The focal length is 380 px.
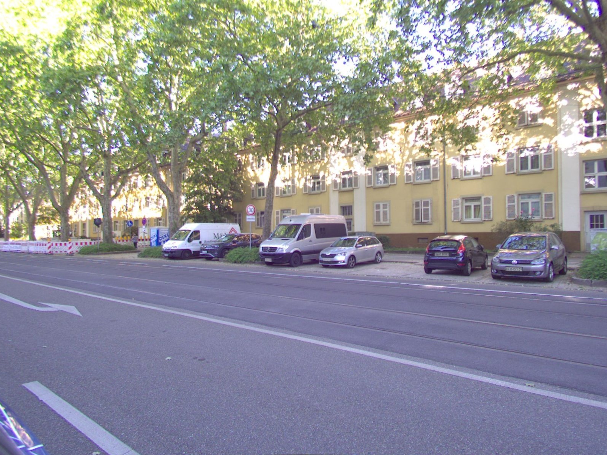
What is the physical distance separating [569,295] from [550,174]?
17637 mm

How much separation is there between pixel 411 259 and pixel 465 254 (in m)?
7.33

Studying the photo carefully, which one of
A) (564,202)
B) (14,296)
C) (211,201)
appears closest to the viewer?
(14,296)

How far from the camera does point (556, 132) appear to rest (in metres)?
22.9

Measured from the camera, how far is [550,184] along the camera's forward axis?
23077 millimetres

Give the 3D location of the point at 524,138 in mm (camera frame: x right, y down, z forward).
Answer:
(14049, -5520, 23962)

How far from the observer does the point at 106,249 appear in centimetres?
3337

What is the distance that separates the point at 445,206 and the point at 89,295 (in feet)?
77.2

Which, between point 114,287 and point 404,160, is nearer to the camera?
point 114,287

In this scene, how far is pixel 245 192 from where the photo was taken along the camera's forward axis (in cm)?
4020

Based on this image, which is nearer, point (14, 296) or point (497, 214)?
point (14, 296)

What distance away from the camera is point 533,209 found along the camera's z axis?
22.7 m

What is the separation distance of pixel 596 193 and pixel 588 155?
2195 mm

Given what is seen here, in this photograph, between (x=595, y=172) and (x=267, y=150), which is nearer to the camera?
(x=267, y=150)

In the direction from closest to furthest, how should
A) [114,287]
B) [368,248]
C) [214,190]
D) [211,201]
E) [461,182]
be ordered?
[114,287] → [368,248] → [461,182] → [211,201] → [214,190]

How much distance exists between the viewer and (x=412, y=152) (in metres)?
28.6

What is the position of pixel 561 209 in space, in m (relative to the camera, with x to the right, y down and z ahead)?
(15.49, -1.03, 22.68)

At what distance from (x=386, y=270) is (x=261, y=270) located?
5.56 metres

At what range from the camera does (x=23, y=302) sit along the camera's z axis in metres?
8.63

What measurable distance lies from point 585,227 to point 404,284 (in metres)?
17.5

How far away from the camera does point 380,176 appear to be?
30589mm

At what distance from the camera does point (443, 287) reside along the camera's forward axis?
404 inches

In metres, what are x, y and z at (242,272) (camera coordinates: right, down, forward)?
(-2.60, 1.83, 16.06)
